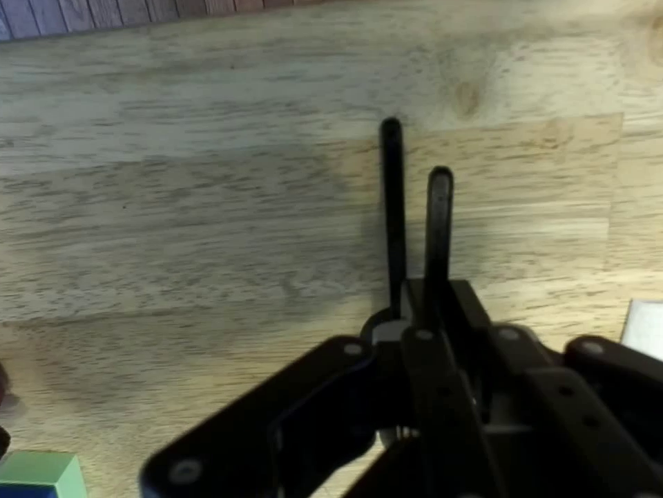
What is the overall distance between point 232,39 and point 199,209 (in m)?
0.065

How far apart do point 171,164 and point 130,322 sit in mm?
76

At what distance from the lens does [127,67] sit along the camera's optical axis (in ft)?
0.591

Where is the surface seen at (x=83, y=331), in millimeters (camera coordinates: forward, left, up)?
(227, 109, -37)

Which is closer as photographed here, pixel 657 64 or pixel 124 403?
pixel 657 64

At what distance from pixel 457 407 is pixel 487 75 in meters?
0.126

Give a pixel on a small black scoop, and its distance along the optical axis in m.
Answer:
(440, 214), 0.166 m

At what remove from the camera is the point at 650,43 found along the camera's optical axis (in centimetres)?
16.8

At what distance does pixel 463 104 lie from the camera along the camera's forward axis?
17.9 centimetres

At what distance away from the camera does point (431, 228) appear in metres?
0.168

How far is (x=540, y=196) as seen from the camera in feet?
0.629

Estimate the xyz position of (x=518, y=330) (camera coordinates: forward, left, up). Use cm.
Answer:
(12.8, -4.8, -2.1)

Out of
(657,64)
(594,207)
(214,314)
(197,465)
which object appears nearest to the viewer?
(197,465)

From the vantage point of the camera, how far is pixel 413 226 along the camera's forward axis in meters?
0.199

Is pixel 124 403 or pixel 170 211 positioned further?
pixel 124 403

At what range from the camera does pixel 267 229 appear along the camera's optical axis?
202 millimetres

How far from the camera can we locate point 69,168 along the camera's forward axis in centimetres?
19.6

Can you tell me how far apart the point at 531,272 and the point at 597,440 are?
0.430 feet
